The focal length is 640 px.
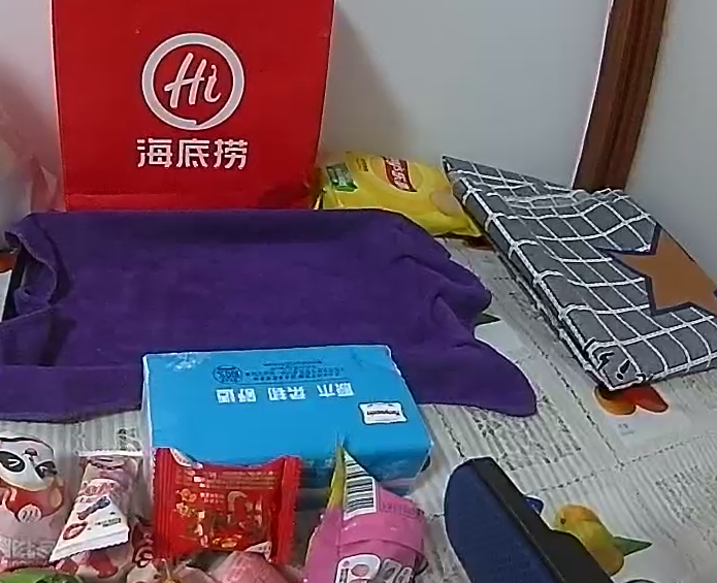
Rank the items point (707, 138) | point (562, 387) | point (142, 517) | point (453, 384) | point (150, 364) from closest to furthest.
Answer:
1. point (142, 517)
2. point (150, 364)
3. point (453, 384)
4. point (562, 387)
5. point (707, 138)

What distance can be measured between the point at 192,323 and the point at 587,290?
0.370m

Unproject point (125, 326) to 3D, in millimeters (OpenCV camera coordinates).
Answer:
(-172, 27, 448)

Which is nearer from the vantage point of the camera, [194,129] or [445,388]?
[445,388]

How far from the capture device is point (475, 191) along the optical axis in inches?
25.07

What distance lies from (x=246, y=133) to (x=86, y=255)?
17.3 centimetres

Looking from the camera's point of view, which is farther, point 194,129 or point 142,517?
point 194,129

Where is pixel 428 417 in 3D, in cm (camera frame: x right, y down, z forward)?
(5.2, 8.7, 44.1)

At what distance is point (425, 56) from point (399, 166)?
5.34 inches

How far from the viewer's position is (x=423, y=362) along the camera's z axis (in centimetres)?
43.6

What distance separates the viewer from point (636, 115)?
77.4 centimetres

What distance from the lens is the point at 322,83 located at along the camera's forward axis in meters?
0.517

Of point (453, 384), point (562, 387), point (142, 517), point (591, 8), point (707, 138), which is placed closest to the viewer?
point (142, 517)

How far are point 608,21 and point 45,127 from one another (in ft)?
2.327

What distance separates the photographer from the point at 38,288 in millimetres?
442

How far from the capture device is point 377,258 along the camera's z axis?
0.562 m

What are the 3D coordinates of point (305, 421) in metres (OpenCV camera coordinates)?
(-0.027, 0.070, 0.336)

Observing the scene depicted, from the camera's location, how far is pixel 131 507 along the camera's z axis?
0.923ft

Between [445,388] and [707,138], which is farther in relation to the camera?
[707,138]

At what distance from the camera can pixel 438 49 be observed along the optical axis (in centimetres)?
68.7

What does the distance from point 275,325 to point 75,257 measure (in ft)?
0.604

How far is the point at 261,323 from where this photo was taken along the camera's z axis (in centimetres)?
48.5

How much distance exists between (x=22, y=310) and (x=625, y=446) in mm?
459
